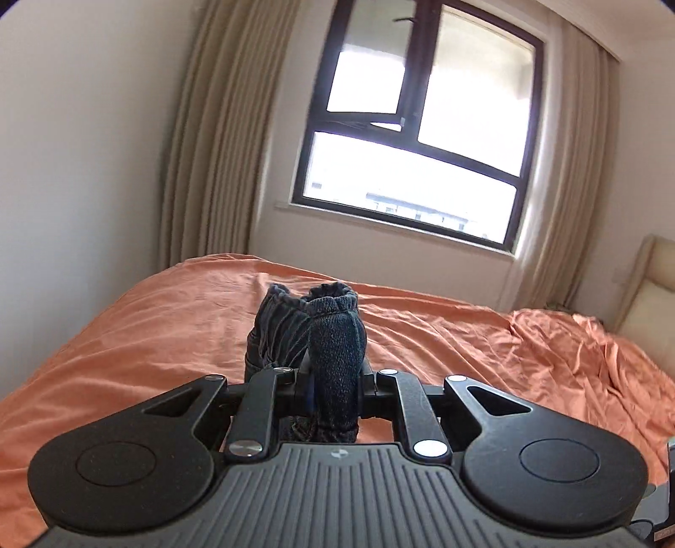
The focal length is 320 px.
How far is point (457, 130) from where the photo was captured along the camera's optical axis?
1.621m

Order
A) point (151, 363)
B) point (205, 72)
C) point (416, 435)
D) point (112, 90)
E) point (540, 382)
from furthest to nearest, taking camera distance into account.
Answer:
1. point (205, 72)
2. point (112, 90)
3. point (540, 382)
4. point (151, 363)
5. point (416, 435)

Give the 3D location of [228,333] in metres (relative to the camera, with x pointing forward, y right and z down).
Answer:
(0.578, -0.211, 0.095)

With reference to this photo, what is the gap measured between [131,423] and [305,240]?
1622 millimetres

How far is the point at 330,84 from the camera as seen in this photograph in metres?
1.507

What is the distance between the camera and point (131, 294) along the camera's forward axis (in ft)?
2.079

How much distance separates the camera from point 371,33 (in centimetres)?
139.2

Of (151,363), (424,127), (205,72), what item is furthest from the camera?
(424,127)

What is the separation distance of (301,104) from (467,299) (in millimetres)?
1438

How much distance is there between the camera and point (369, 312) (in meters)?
0.800

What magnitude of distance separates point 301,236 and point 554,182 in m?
1.484

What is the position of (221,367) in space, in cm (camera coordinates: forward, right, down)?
(46.4, -18.5, 13.2)

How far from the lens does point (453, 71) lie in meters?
1.497

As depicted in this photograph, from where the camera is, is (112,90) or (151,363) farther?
(112,90)

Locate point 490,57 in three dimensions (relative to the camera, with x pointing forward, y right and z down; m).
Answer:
(1.454, 0.966, -1.442)

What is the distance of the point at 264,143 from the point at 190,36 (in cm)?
78.5

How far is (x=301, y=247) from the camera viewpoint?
1.661 metres

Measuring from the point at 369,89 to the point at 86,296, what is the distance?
171.3 centimetres

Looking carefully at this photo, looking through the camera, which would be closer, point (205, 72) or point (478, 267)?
point (205, 72)

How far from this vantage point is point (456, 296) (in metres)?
1.751

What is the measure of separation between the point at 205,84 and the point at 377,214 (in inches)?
47.29

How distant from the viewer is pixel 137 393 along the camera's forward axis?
0.356 m

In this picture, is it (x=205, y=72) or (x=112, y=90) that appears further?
(x=205, y=72)
